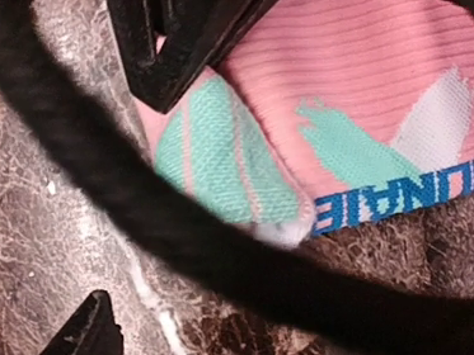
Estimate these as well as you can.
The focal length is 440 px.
The estimated depth of the fabric at 389,110 from the camera is 137 mm.
With respect to the gripper tips, the lateral displacement of the fabric at 389,110 is 54 mm to the right.
